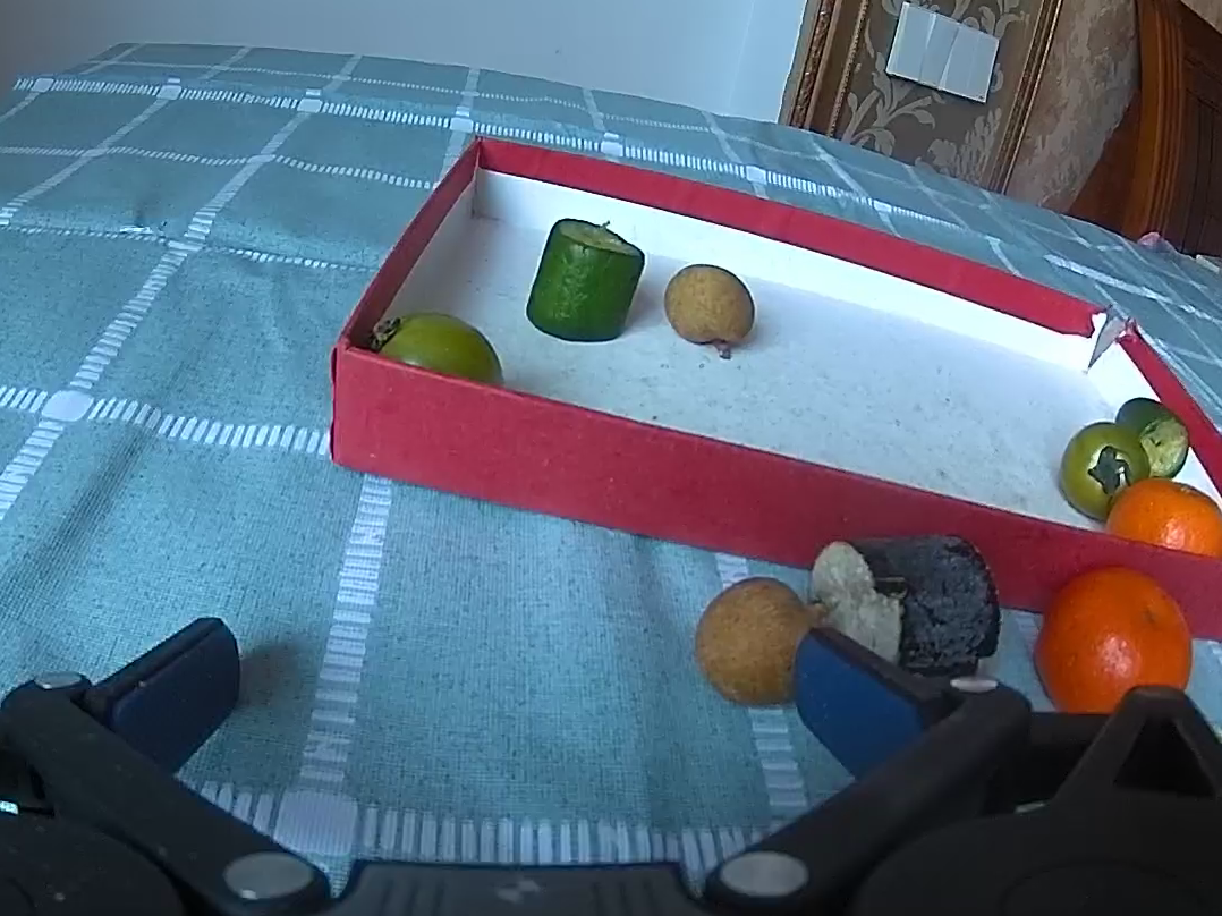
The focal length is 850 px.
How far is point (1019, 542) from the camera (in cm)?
18.2
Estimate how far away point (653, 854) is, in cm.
13.5
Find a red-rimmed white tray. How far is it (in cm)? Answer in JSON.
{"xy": [904, 388], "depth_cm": 29.4}
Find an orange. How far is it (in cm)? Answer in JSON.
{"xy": [1111, 633], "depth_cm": 16.0}
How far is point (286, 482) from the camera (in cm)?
20.1
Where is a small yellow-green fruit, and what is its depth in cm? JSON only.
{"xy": [746, 638], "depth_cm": 15.8}
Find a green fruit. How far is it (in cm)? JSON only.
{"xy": [431, 341], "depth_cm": 19.7}
